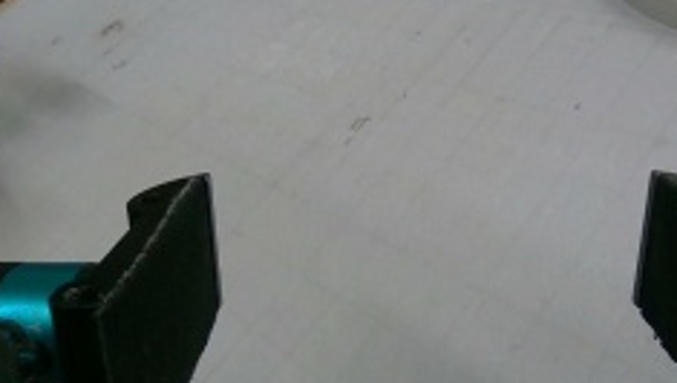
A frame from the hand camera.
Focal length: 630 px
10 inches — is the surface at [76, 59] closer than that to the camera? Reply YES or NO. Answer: NO
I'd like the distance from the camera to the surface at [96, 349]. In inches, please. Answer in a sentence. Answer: The surface at [96, 349] has a depth from the camera of 2.6 inches.
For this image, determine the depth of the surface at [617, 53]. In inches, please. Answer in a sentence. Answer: The surface at [617, 53] lies at roughly 8.6 inches from the camera.
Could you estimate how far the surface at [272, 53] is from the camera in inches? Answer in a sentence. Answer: The surface at [272, 53] appears at a camera distance of 12.3 inches.
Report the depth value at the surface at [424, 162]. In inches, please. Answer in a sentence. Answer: The surface at [424, 162] lies at roughly 8.7 inches from the camera.
